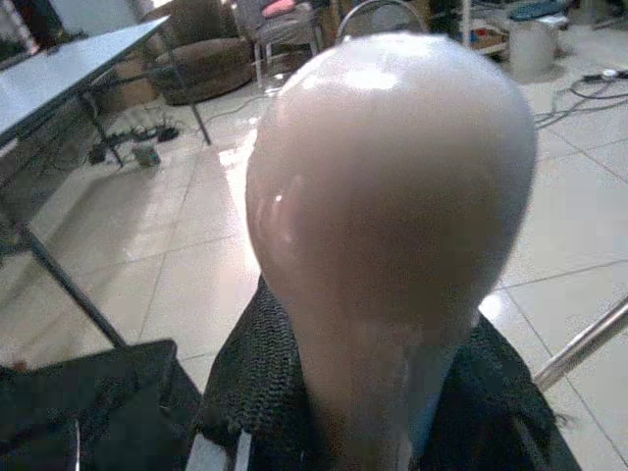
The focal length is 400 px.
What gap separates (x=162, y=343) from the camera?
0.839 meters

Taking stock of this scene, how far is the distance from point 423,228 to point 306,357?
23mm

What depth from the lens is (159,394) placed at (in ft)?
2.321

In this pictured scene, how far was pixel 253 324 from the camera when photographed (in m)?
0.064

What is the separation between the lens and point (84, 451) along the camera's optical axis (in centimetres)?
58.2

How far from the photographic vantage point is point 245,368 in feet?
0.198

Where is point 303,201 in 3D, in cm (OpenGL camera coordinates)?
(-0.2, 0.5, -5.1)

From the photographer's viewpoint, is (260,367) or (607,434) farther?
(607,434)

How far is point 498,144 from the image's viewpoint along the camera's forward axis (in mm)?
51

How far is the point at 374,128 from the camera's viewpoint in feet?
0.160

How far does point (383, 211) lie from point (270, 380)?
0.096 feet

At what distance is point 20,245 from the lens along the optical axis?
0.839 metres

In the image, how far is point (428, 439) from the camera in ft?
0.212

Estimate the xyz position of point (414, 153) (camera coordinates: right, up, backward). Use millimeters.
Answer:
(12, 10, -48)

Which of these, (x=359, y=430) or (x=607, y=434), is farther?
(x=607, y=434)

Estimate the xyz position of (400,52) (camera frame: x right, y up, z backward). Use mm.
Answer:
(12, 25, -54)

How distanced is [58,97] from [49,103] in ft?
0.131

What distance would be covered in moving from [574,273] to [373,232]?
114.3 centimetres

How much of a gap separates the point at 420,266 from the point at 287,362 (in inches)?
0.94

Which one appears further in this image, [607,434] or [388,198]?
[607,434]
